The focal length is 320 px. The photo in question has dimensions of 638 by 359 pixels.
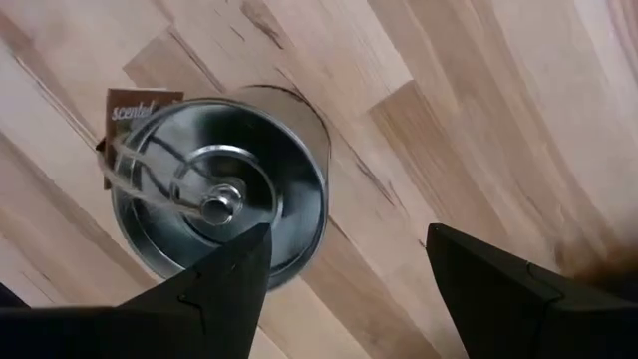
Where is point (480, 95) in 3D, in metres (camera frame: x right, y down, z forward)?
(0.088, -0.049, 0.183)

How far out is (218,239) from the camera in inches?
4.94

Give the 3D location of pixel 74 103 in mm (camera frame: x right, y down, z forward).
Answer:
(-150, -46, 190)

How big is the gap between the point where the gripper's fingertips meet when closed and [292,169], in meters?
0.03

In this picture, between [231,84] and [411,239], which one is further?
[411,239]

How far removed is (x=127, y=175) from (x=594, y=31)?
237mm

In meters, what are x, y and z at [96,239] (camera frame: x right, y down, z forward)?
(-0.157, 0.041, 0.218)

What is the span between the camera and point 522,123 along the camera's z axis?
0.615 ft

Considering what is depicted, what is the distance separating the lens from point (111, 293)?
23.2 centimetres

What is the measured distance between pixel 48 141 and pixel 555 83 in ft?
0.99

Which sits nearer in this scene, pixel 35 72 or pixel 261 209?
pixel 261 209

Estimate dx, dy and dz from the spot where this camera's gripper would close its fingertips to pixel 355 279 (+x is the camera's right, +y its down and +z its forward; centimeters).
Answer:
(1.0, 5.0, 11.4)

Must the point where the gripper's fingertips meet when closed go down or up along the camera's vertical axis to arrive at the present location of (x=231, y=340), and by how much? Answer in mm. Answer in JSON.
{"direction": "down", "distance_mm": 17}

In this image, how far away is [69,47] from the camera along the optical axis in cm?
18.1

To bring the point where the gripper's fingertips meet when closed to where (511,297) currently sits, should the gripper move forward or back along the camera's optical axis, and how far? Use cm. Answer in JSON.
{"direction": "back", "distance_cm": 4.3}

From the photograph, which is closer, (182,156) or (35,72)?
(182,156)

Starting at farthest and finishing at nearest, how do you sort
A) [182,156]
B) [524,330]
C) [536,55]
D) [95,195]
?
[95,195]
[536,55]
[182,156]
[524,330]

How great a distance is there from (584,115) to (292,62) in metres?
0.17

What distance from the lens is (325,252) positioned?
0.22 m

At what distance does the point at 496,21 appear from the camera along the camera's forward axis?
0.561 feet

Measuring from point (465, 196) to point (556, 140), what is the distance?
0.202 feet

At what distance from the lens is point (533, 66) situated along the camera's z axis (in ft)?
0.58

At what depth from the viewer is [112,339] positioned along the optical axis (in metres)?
0.04

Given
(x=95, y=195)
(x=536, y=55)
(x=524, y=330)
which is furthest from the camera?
(x=95, y=195)

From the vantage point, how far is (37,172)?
204 mm

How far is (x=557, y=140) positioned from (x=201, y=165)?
19.7 cm

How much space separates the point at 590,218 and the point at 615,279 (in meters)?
0.05
